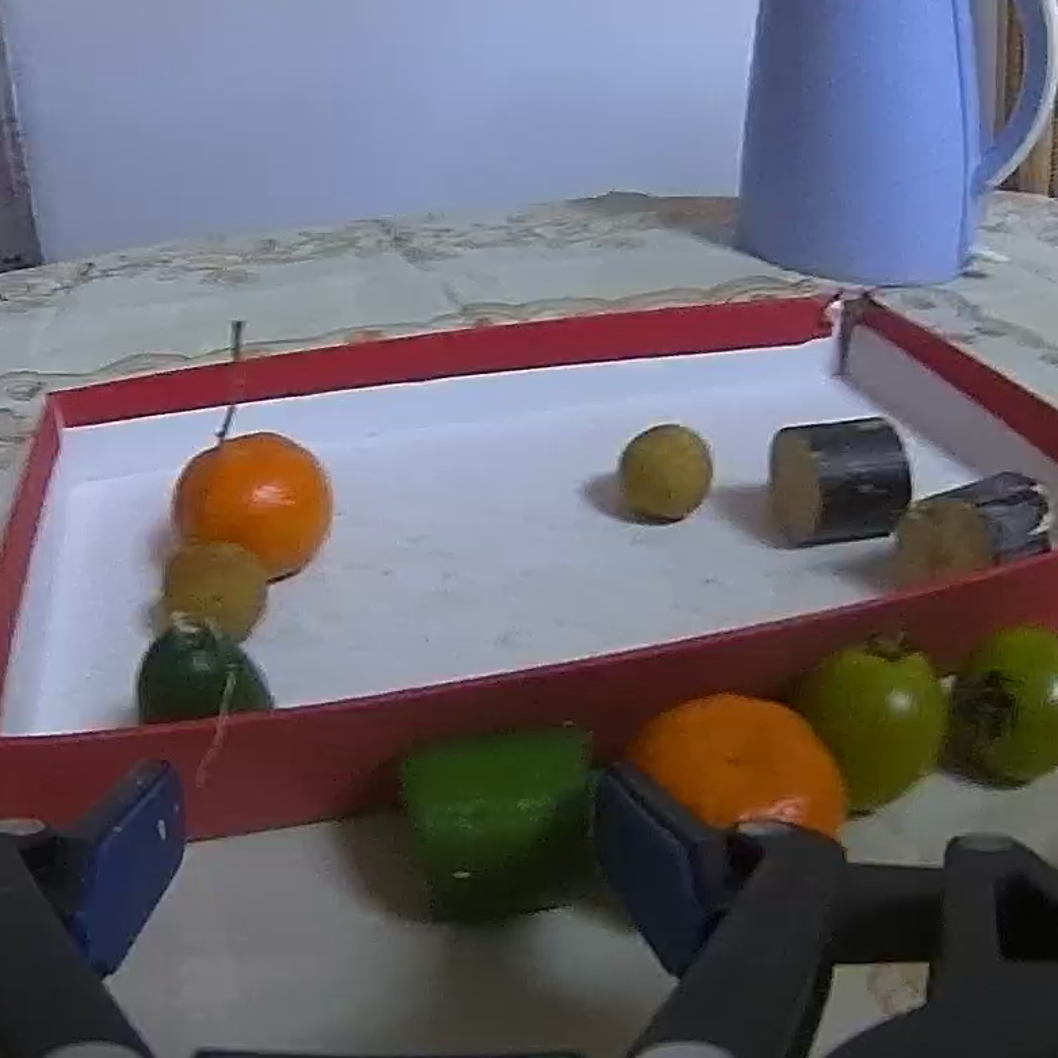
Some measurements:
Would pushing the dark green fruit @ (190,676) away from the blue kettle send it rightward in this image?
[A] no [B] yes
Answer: [A] no
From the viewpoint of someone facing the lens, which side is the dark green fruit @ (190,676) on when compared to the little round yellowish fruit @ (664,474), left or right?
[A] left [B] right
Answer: [B] right
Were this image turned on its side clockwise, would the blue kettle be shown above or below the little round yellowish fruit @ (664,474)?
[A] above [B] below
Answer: [B] below
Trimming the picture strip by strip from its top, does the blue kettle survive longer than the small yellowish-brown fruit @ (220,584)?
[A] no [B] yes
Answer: [A] no
